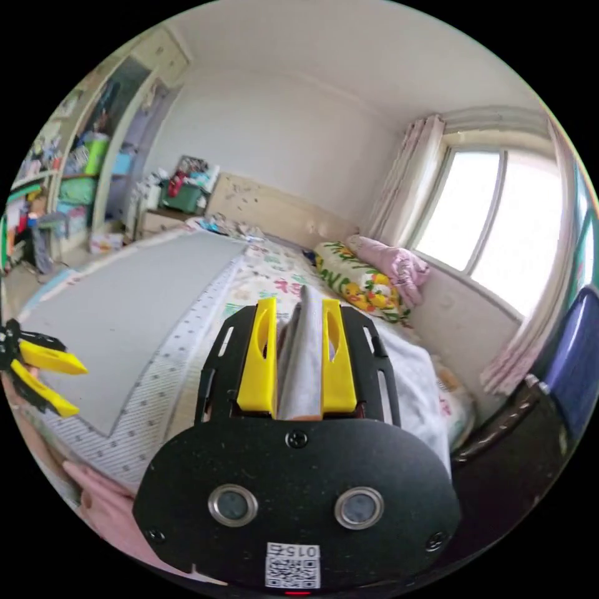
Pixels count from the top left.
Need to know how much deeper the point at [329, 175] is than the point at [388, 325]. [feet] Round it.
=> 3 ft
what depth is the point at [247, 199] at
[feet] Round it.
=> 7 ft
Can you measure the point at [388, 325] to the point at [415, 261], in feet? Round it.
=> 2 ft
Depth check: which is nearer the camera, the point at [422, 214] or the point at [415, 261]?
=> the point at [415, 261]
If I'm looking through this camera, how far away is the point at [204, 209], in feet? Round it.
=> 6 ft
the camera and the point at [264, 166] less than 10 ft apart?
=> yep
